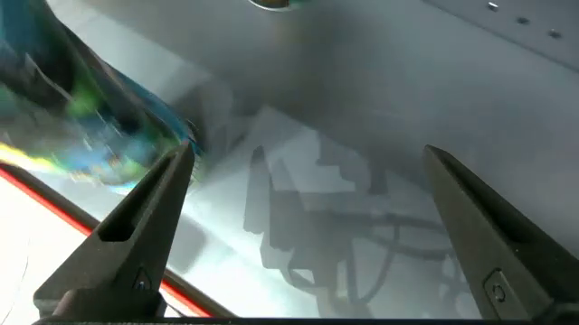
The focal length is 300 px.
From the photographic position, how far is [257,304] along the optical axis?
21.2 centimetres

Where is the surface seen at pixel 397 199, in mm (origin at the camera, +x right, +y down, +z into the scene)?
(86, 30, 232)

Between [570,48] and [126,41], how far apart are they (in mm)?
403

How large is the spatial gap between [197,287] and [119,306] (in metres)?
0.167

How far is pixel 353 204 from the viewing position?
231 mm

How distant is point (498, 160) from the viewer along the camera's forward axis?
0.241 m

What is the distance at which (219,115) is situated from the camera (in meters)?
0.254

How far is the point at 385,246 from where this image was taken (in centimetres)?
22.2

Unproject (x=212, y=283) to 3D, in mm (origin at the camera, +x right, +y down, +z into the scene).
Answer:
(-56, 89, 215)

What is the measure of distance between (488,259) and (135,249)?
0.096 meters

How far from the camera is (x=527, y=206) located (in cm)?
22.9

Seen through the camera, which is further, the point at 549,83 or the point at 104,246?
the point at 549,83

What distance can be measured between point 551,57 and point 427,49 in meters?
0.111

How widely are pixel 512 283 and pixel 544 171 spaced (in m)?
0.226

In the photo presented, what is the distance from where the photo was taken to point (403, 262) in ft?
0.717

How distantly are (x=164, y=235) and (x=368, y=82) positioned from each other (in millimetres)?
222

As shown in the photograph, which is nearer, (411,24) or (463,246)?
(463,246)

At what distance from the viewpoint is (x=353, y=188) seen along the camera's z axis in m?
0.234

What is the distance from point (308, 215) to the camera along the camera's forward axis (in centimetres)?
22.9

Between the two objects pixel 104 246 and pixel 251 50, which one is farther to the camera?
pixel 251 50

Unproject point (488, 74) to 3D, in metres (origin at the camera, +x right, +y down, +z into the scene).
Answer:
(0.181, -0.080, 0.265)
